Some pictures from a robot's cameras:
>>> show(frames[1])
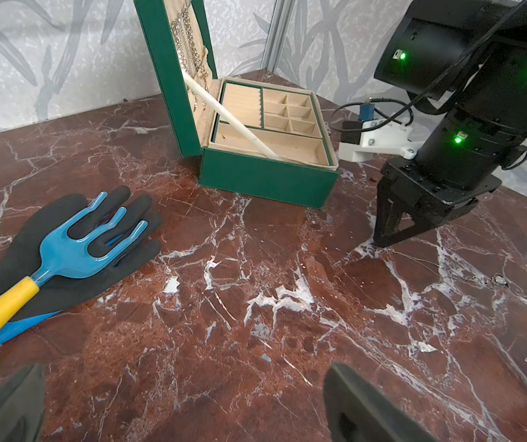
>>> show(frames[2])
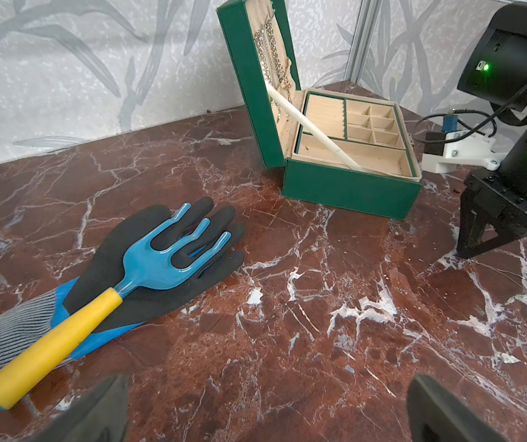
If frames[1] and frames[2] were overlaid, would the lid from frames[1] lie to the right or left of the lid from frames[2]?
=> Left.
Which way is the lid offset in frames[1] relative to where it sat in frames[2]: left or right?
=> Left.
